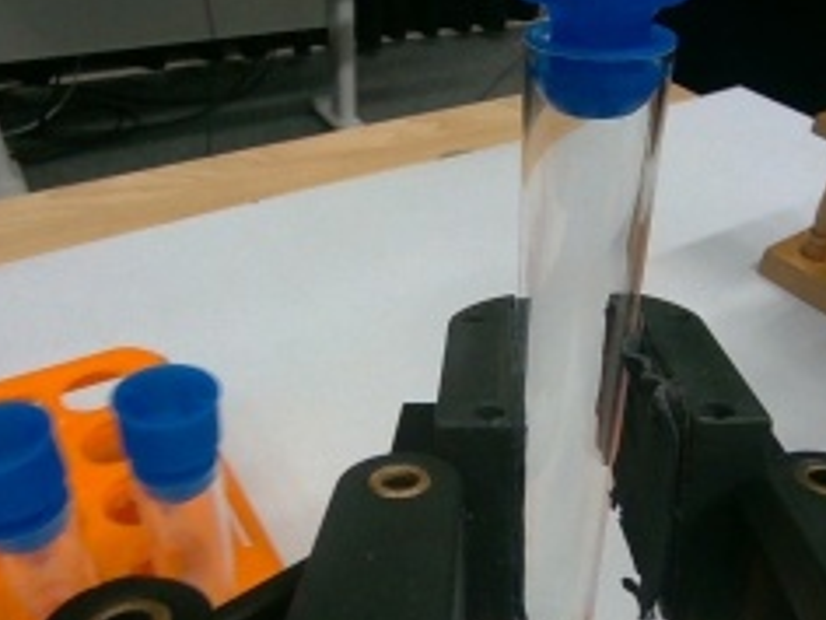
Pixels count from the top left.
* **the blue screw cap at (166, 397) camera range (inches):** 5
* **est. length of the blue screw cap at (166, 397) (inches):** 1
